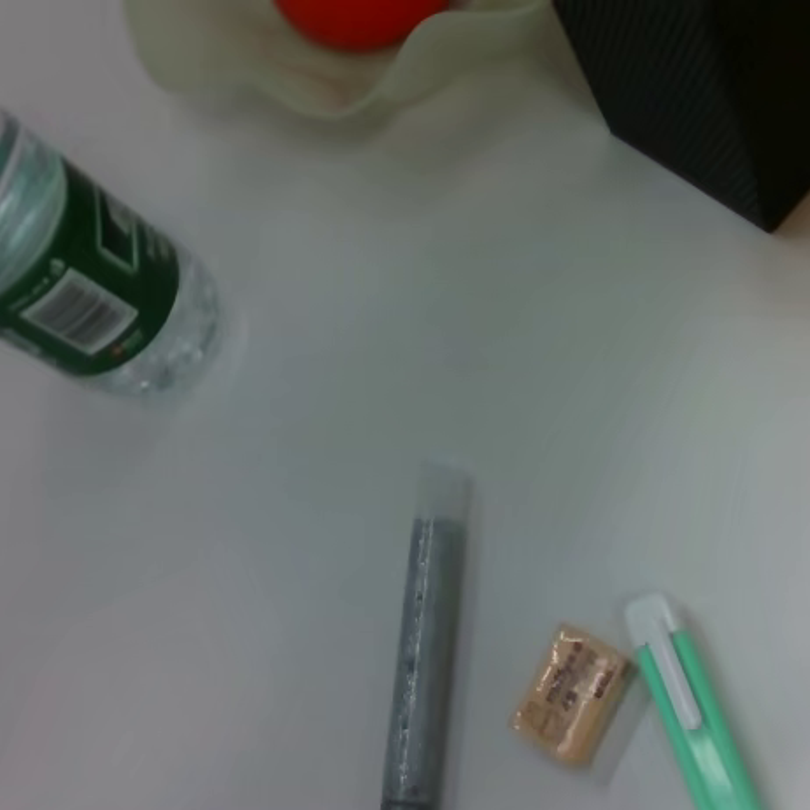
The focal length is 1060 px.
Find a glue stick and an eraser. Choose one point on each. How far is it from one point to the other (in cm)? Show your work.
Glue stick: pixel (419, 658), depth ~ 30.4 cm
Eraser: pixel (572, 693), depth ~ 28.7 cm
Gap in the image plane ~ 4.4 cm
Depth gap = 30.4 - 28.7 = 1.7 cm
Total distance = sqrt(gap in the image plane**2 + depth gap**2) = sqrt(4.4**2 + 1.7**2) = 4.7 cm
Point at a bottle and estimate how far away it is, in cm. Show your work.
Position in the image: (78, 263)
Opposite edges: (3, 340), (113, 199)
Size in the image = sqrt((113 - 3)**2 + (340 - 199)**2) = 179 px
True size ~ 5.5 cm
Depth = focal length * true size / size in the image = 1060 * 5.5 / 179 = 32.6 cm
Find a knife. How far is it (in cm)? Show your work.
Position in the image: (700, 738)
Opposite edges: (667, 734), (722, 712)
Size in the image = sqrt((722 - 667)**2 + (734 - 712)**2) = 59 px
True size ~ 1.5 cm
Depth = focal length * true size / size in the image = 1060 * 1.5 / 59 = 26.9 cm
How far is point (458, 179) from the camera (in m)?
0.374
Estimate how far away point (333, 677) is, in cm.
32.3
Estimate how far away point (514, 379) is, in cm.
33.9
